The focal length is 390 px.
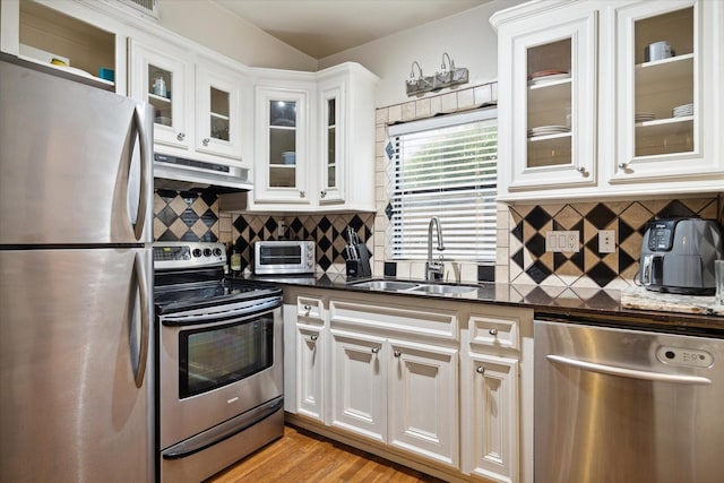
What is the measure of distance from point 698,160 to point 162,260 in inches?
102

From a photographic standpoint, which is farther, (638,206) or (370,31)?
(370,31)

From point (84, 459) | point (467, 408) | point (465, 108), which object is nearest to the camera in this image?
point (84, 459)

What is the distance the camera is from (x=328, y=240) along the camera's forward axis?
10.1ft

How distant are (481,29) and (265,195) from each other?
5.64 feet

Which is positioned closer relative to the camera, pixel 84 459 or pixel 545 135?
pixel 84 459

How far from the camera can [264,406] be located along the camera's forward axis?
2.19 m

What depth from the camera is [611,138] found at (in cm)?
172

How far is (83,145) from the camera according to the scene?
4.62ft

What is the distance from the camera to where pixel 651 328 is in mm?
1358

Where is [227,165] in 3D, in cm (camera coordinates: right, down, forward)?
(-84, -47, 246)

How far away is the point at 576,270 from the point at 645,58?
1.03 m

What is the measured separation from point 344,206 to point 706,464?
2069mm

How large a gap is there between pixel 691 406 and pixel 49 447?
7.08 ft

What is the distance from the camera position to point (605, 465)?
1.44 m

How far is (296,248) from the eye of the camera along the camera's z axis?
2.83 meters

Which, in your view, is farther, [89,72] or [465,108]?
[465,108]

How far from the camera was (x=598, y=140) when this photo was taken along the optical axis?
5.75 feet

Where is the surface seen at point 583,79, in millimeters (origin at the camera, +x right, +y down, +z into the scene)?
(1000, -731, 1782)

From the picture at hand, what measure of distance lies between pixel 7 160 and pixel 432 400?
187 centimetres

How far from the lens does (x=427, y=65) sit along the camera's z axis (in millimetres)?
2635

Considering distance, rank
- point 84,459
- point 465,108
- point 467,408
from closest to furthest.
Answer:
point 84,459 < point 467,408 < point 465,108

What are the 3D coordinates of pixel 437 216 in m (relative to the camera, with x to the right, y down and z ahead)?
(0.50, -0.17, 2.64)
